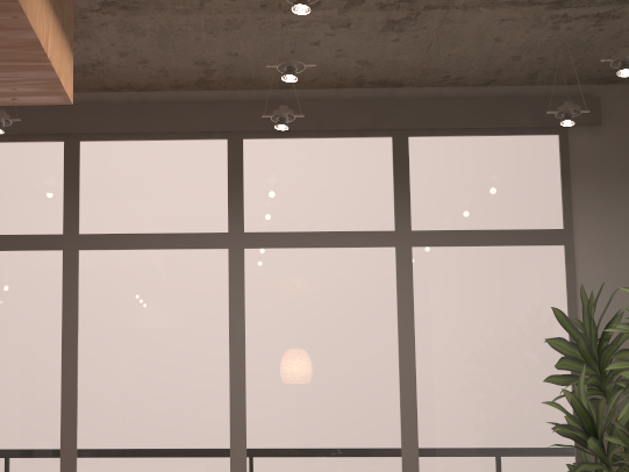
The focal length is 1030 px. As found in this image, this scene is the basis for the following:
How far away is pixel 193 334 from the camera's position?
6.17 meters

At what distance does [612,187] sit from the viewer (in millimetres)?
6531

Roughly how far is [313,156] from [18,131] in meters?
1.84

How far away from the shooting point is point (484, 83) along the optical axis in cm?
652

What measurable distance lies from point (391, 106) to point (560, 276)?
145 centimetres

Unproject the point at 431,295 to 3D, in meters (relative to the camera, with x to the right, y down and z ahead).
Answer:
(0.70, 0.37, 6.33)

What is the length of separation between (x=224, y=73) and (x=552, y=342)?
2.43 m

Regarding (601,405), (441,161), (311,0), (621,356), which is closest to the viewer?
(311,0)

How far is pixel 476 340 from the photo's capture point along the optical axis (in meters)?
6.30

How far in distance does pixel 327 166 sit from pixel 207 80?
905 mm

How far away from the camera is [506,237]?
6.41 metres

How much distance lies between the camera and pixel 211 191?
6333 mm

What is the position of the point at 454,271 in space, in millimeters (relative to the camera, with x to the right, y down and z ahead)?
(837, 218, 6359)

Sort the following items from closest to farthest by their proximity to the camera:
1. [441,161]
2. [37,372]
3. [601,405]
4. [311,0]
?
[311,0] < [601,405] < [37,372] < [441,161]

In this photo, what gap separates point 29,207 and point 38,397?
3.85ft

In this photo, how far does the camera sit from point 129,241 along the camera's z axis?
623 centimetres

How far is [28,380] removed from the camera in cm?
605

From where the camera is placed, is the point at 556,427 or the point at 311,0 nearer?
the point at 311,0

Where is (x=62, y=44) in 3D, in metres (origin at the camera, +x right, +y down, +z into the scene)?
(-0.95, -0.72, 3.81)

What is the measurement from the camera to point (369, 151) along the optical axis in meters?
6.45

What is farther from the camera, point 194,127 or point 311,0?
point 194,127

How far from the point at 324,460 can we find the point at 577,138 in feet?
8.24

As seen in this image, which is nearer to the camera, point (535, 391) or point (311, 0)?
point (311, 0)
